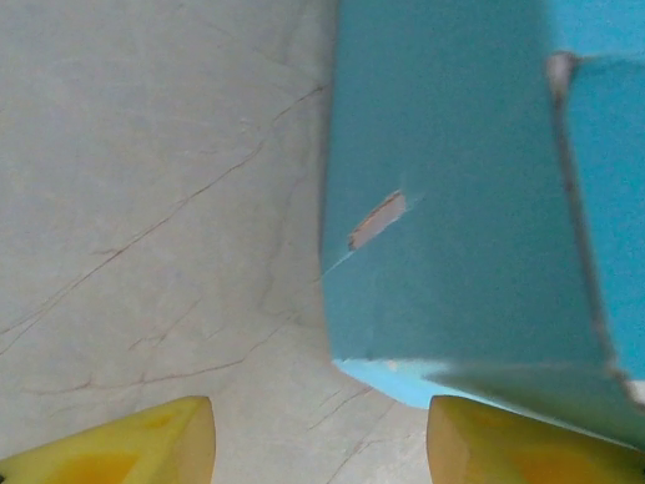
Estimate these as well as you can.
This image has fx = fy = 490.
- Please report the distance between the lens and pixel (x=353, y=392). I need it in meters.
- 0.169 m
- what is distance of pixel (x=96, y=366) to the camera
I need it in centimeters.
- 14.1 cm
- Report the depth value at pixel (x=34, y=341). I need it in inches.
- 5.4 in
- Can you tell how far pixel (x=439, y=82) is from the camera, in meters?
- 0.085 m
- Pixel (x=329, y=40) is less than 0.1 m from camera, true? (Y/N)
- N
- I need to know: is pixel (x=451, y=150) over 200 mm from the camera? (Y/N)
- N
